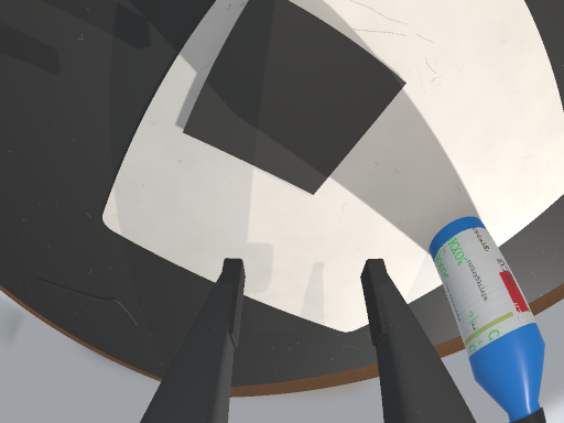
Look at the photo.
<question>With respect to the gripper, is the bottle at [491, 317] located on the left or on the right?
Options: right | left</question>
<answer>right</answer>
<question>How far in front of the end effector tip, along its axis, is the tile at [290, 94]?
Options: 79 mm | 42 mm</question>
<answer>79 mm</answer>
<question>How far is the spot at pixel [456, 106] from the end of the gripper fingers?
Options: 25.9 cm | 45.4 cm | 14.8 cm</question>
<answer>14.8 cm</answer>
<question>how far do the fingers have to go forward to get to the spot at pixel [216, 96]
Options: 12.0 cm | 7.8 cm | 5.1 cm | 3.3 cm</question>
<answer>7.8 cm</answer>
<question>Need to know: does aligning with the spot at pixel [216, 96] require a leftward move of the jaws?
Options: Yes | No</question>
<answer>Yes</answer>
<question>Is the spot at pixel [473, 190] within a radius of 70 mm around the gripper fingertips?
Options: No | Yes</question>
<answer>No</answer>
